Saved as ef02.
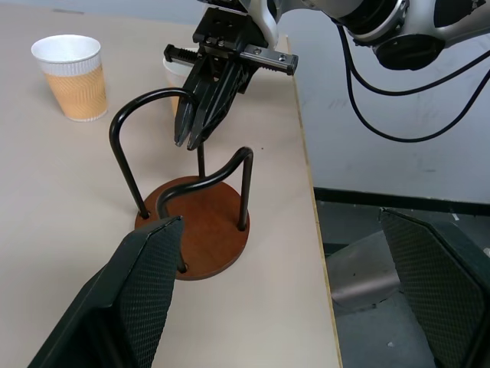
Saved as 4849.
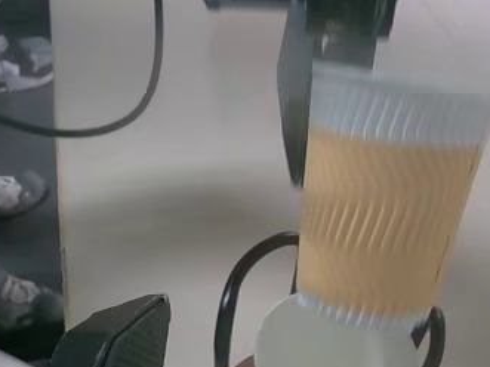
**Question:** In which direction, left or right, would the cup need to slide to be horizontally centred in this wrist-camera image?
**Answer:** Left

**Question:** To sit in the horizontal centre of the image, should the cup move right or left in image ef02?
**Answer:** Right

